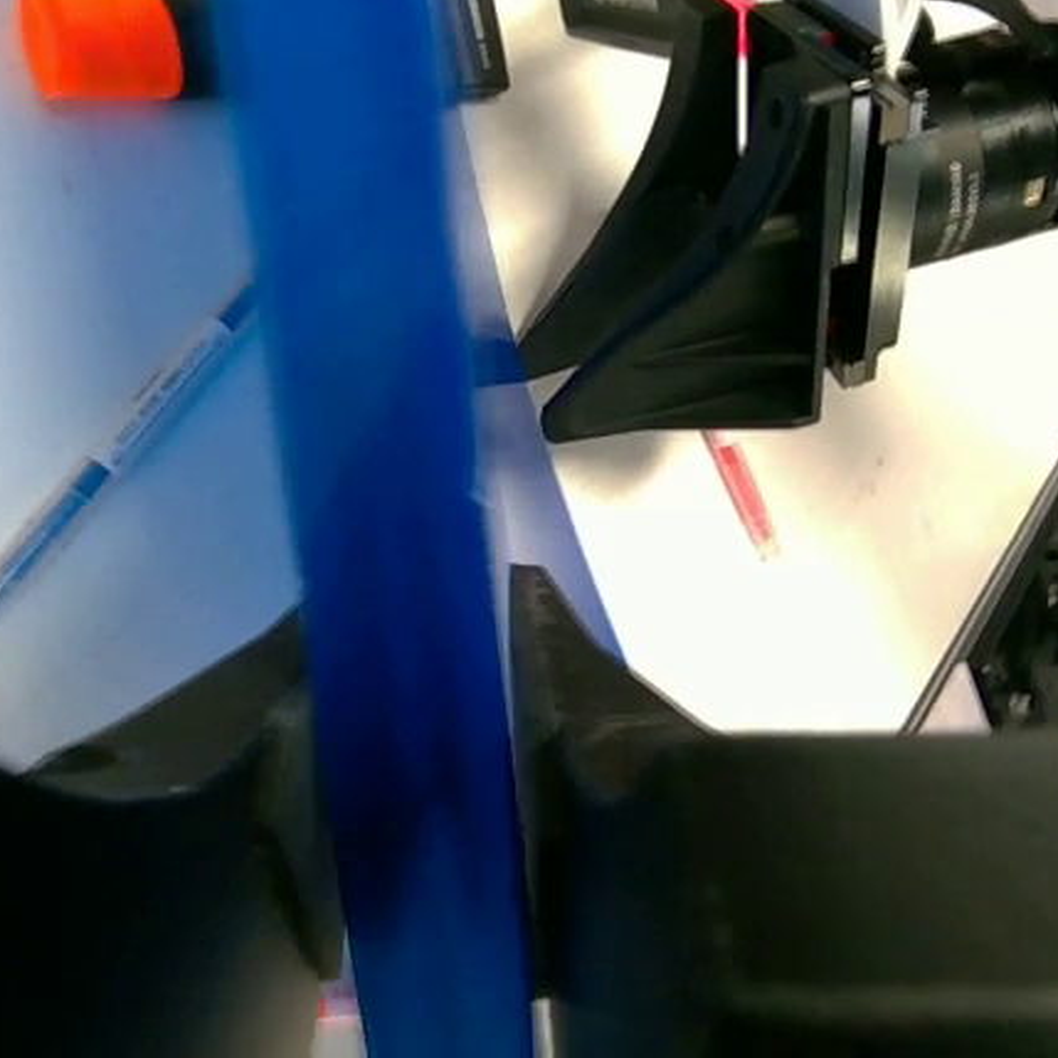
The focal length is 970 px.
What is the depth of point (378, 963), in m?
0.089
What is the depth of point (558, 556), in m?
0.324
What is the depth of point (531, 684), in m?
0.095
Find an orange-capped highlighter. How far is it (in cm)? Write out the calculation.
Location: (97, 40)
Opposite edges: (23, 41), (181, 41)
Size in the image = 181 − 23 = 158 px
True size ≈ 3.6 cm
Distance from the camera = focal length × true size / size in the image = 970 × 3.6 / 158 = 22.1 cm
